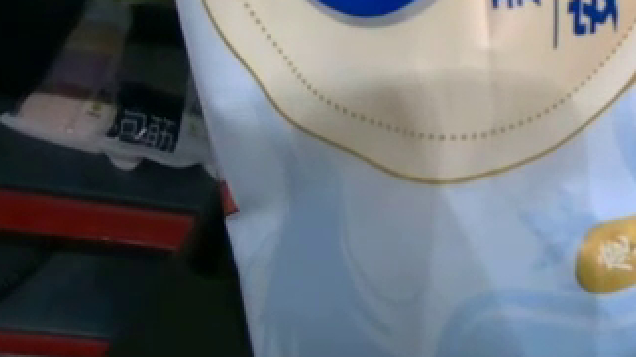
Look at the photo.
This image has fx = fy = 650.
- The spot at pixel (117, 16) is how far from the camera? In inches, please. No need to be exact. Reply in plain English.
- 28 in, roughly.
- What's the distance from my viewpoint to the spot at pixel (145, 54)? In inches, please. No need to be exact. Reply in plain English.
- Its depth is about 27 in.
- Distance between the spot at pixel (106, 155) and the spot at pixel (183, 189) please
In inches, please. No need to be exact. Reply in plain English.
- That's roughly 3 in.
